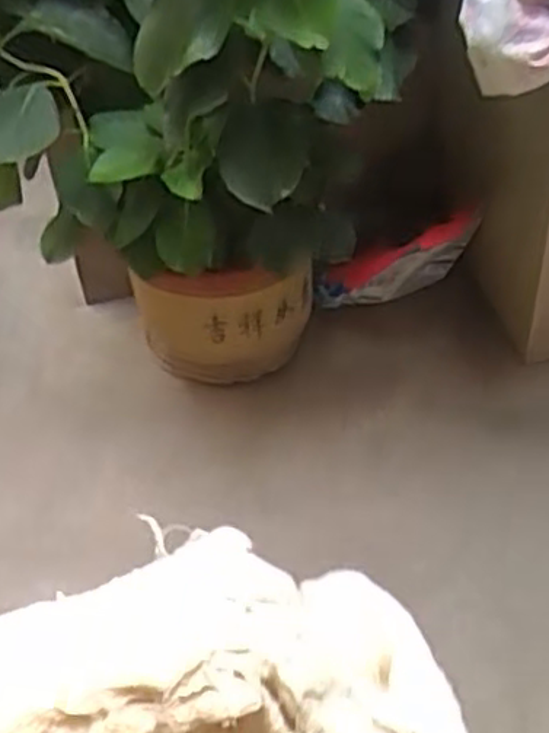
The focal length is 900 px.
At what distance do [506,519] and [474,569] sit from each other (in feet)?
0.411

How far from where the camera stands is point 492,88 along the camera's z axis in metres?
1.329

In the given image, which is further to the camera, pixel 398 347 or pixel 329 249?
pixel 398 347

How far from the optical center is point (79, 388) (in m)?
1.934

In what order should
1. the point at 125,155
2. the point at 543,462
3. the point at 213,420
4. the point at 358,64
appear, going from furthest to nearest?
the point at 213,420 > the point at 543,462 > the point at 125,155 > the point at 358,64

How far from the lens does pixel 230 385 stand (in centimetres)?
194.0

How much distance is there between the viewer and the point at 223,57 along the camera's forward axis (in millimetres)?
1276

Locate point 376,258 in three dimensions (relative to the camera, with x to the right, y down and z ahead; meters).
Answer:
(0.214, -0.222, 1.902)

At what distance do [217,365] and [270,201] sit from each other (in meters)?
0.559

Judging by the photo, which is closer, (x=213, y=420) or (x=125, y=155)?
(x=125, y=155)

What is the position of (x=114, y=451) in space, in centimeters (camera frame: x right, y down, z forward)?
(-33.6, 18.0, 190.3)

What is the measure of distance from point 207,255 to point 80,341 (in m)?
0.571

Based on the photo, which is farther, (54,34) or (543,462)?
(543,462)

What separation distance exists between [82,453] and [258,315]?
1.630 feet

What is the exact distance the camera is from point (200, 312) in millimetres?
1753

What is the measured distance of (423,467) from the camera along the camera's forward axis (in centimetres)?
181.3

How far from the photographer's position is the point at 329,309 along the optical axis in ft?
6.704

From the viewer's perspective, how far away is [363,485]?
1.801 m

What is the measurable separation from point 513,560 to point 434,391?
43.7cm

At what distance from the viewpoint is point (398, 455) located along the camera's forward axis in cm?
183.6

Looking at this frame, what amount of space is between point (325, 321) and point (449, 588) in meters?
0.688

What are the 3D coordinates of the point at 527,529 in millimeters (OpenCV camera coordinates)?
(468, 302, 1636)

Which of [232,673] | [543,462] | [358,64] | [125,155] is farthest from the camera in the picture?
[543,462]
